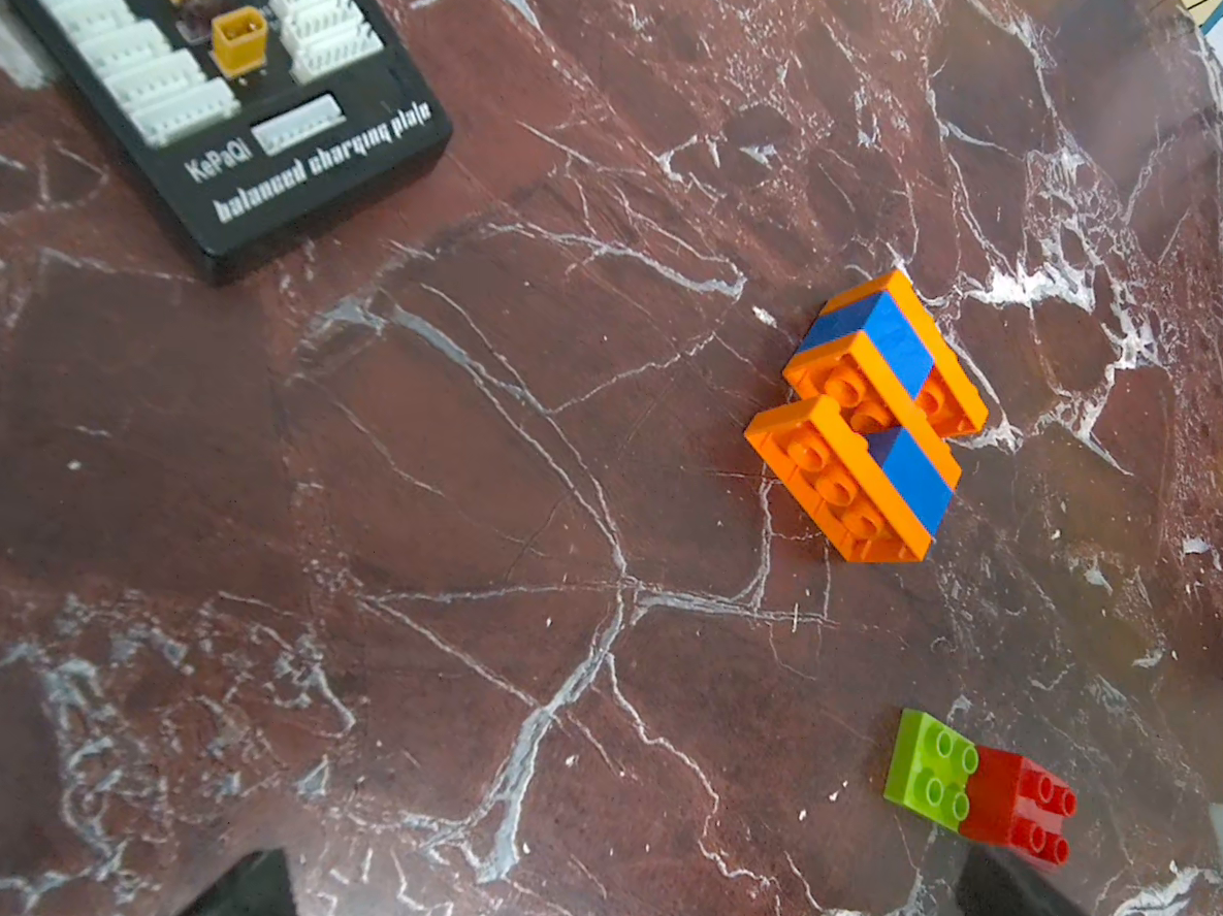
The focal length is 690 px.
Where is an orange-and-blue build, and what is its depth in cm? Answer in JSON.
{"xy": [856, 447], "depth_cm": 21.7}
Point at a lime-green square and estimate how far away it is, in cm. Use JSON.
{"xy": [931, 769], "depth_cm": 25.3}
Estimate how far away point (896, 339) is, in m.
0.23
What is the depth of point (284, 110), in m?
0.15
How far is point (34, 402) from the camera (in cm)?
14.0
